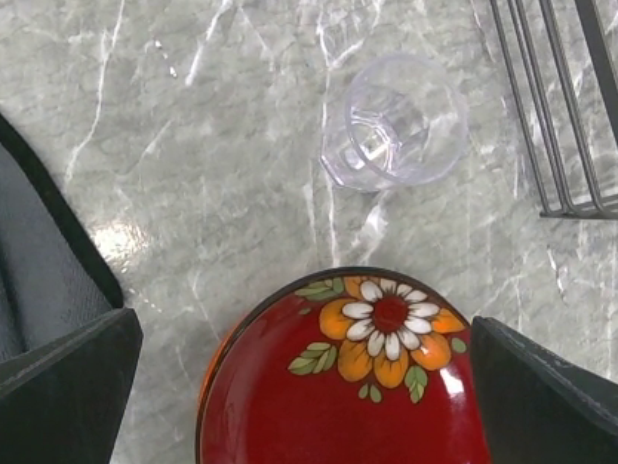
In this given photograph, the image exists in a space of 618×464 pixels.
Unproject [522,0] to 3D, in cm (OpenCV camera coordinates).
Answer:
(14.5, -15.7, 39.4)

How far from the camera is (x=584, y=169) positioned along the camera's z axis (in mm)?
354

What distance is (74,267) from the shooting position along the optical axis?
274 millimetres

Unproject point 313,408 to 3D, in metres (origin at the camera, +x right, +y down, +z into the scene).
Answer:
(0.002, 0.088, 0.286)

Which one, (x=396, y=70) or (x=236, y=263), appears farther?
(x=396, y=70)

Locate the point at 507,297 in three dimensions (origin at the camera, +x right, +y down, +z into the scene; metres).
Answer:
(0.127, 0.042, 0.365)

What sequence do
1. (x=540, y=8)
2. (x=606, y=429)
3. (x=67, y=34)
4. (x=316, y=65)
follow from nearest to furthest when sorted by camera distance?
1. (x=606, y=429)
2. (x=67, y=34)
3. (x=316, y=65)
4. (x=540, y=8)

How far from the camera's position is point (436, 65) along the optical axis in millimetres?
367

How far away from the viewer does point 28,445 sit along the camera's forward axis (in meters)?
0.096

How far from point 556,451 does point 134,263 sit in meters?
0.252

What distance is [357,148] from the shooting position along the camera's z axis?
1.139 ft

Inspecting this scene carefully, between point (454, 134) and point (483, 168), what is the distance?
0.030 meters

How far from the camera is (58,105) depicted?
0.304 meters

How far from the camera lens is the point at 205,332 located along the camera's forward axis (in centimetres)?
31.2

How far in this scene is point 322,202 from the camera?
1.109 feet

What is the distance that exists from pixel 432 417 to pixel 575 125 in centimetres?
22.2

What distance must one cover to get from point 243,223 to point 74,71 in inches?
4.62

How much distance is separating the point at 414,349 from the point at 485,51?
20.5 centimetres

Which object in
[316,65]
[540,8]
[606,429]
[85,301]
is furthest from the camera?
[540,8]

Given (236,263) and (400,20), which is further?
(400,20)

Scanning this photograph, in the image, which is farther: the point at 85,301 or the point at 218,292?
the point at 218,292

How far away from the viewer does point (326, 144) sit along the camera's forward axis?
1.124ft

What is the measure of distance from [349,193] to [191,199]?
0.091 meters
